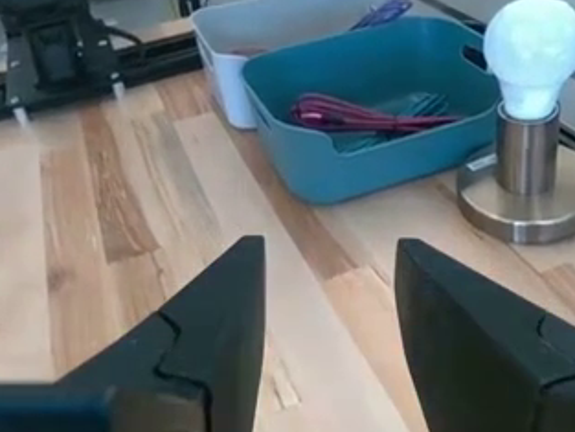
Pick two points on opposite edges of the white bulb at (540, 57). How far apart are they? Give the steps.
True size ≈ 6.7 cm
Opposite edges: (520, 1), (556, 101)
Size in the image = √((556 − 520)² + (101 − 1)²) = 106 px
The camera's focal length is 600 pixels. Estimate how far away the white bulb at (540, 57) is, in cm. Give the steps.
Depth = focal length × true size / size in the image = 600 × 6.7 / 106 = 37.9 cm
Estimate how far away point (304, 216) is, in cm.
45.7
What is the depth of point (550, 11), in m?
0.354
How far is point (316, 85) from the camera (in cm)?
54.4
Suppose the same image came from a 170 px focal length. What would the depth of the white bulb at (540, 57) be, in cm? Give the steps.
Depth = focal length × true size / size in the image = 170 × 6.7 / 106 = 10.7 cm
